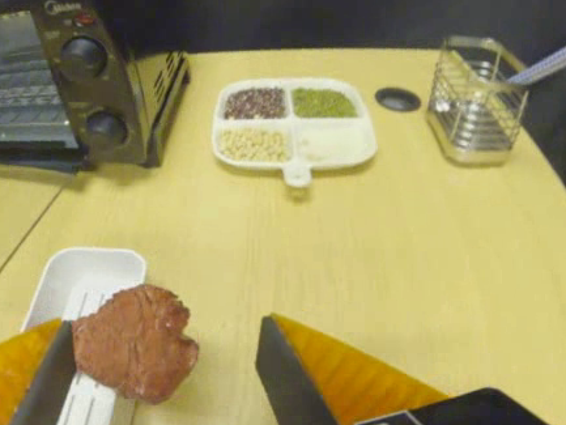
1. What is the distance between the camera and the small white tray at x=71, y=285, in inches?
10.3
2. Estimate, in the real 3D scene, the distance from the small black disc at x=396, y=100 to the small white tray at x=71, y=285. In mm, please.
405
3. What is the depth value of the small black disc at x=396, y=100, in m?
0.468
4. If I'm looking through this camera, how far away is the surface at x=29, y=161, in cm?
34.8
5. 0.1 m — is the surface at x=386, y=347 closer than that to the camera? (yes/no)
no
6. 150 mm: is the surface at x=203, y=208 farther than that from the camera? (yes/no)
yes
